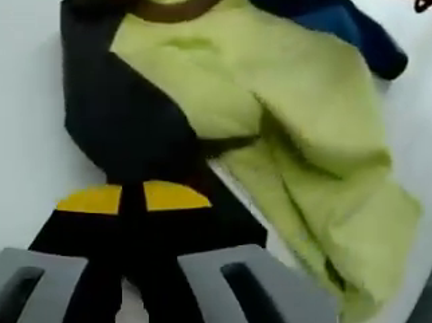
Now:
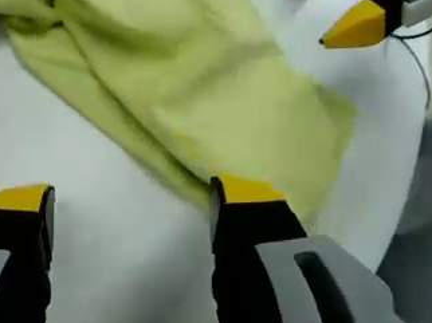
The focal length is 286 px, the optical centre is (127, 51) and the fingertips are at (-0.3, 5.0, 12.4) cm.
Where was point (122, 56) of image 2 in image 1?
[304, 172]
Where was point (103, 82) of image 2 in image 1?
[291, 194]
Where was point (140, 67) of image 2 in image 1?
[317, 184]
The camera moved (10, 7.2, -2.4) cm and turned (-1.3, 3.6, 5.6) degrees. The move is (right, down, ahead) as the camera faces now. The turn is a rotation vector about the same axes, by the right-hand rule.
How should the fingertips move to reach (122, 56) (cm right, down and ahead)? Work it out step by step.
Same point in image 1: (304, 172)
Lens distortion: too large to triangulate
Depth ≈ 18.1 cm
Right of the camera = (x − centre x) × depth / focal length = (122 − 127) × 18.1 / 286 = -0.3 cm
Down from the camera = (y − centre y) × depth / focal length = (56 − 51) × 18.1 / 286 = 0.3 cm
From the fingertips = (right, down, depth) − fingertips = (-0.3, 0.3, 18.1) − (-0.3, 5.0, 12.4) = (0.0, -4.7, 5.7) cm
Is that point where the fingertips would close? no
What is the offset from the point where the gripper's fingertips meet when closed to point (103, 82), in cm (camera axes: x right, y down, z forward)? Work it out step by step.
Same point in image 1: (291, 194)
Lens distortion: too large to triangulate
Depth ≈ 17.2 cm
Right of the camera = (x − centre x) × depth / focal length = (103 − 127) × 17.2 / 286 = -1.4 cm
Down from the camera = (y − centre y) × depth / focal length = (82 − 51) × 17.2 / 286 = 1.9 cm
From the fingertips = (right, down, depth) − fingertips = (-1.4, 1.9, 17.2) − (-0.3, 5.0, 12.4) = (-1.1, -3.1, 4.8) cm
Is that point where the fingertips would close? no
